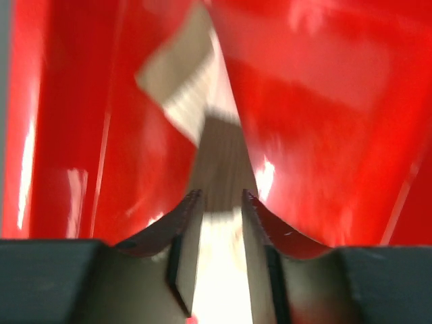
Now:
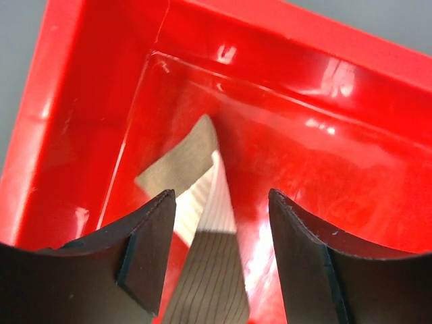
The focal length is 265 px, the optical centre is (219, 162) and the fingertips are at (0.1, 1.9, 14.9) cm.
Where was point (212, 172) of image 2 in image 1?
[212, 64]
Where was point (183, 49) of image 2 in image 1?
out of view
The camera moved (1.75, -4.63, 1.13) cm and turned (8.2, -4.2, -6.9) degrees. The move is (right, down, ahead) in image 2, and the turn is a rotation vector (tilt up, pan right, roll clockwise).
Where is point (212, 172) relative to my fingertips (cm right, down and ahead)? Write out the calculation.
Match in image 1: (212, 64)
Lens distortion: small
With the camera's turn undone = (212, 64) rotated by (-8.2, 4.2, 6.9) degrees = (240, 106)
Disparity in y = 106 - 172 = -66 px
Pixels from centre = 106 - 162 = -56 px
Depth = (focal length × move down - pixels from centre × move ahead) / disparity = (265 × (-4.63) - (-56) × 1.13) / (-66) = (-1226.95 - (-63.28)) / (-66) = -1163.67 / (-66) = 17.6 cm
Right of the camera = (x - centre x) × depth / focal length = (212 - 219) × 17.6 / 265 = -0.5 cm
Down from the camera = (y - centre y) × depth / focal length = (172 - 162) × 17.6 / 265 = 0.7 cm
From the fingertips = (right, down, depth) - fingertips = (-0.5, 0.7, 17.6) - (0.1, 1.9, 14.9) = (-0.6, -1.2, 2.7) cm
Would closing now pinch that exact spot? no
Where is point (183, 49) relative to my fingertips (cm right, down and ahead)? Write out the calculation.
Match in image 1: out of view, so can't triangulate
Depth ≈ 15.4 cm
Right of the camera = (x - centre x) × depth / focal length = (183 - 219) × 15.4 / 265 = -2.1 cm
Down from the camera = (y - centre y) × depth / focal length = (49 - 162) × 15.4 / 265 = -6.6 cm
From the fingertips = (right, down, depth) - fingertips = (-2.1, -6.6, 15.4) - (0.1, 1.9, 14.9) = (-2.2, -8.5, 0.5) cm
Would closing now pinch that exact spot? no
